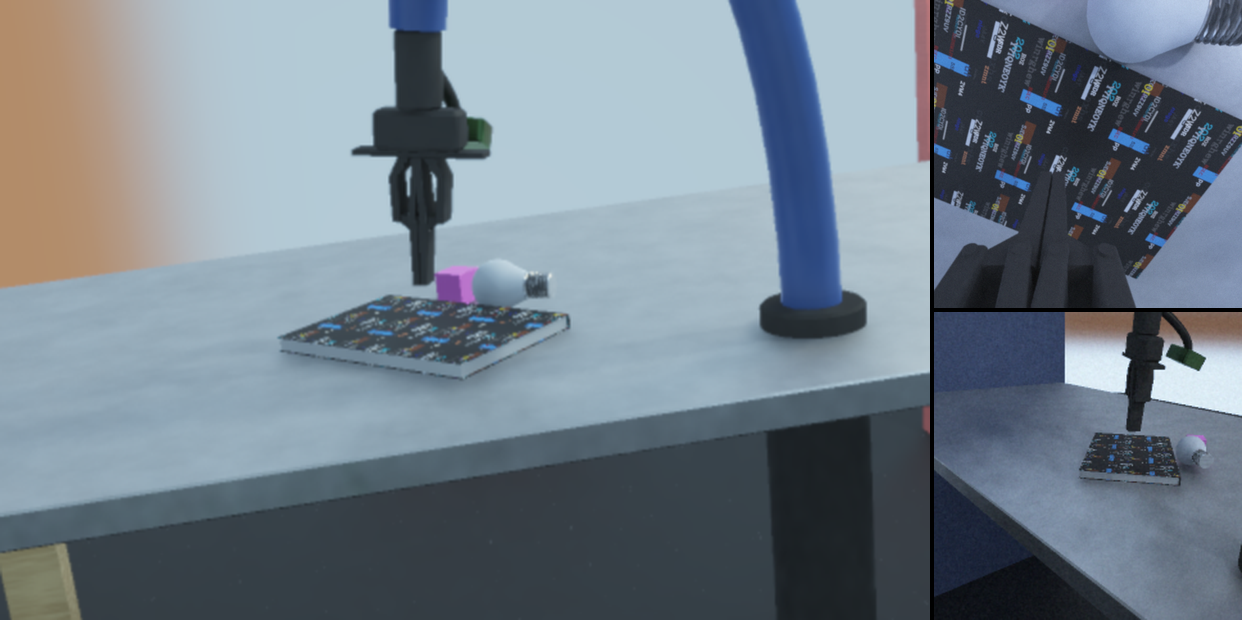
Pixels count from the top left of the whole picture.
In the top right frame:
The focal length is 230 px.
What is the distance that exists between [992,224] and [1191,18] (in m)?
0.22

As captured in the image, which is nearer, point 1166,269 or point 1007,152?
point 1007,152

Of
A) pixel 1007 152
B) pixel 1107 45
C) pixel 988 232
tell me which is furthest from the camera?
pixel 988 232

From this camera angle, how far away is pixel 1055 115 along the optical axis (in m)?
0.16

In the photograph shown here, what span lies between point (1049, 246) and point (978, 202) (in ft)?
0.47

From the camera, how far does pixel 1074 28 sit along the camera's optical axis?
5.84 inches

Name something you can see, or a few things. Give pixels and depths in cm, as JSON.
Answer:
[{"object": "book", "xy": [1054, 116], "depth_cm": 15.6}, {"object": "bulb", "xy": [1169, 25], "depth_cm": 10.7}]

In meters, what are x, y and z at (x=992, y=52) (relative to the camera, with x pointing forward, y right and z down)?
(0.141, -0.062, -0.065)

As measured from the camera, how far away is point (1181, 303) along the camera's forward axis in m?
0.24

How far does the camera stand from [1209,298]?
23.5 cm

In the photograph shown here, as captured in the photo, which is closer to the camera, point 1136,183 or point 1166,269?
point 1136,183

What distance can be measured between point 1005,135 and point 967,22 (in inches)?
2.95

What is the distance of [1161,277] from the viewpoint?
227mm

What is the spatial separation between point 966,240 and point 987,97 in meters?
0.15

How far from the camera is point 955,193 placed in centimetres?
18.1

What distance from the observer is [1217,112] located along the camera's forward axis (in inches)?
6.03

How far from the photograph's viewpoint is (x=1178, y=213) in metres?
0.18

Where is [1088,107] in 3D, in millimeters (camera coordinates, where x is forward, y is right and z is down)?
(153, 0, -31)
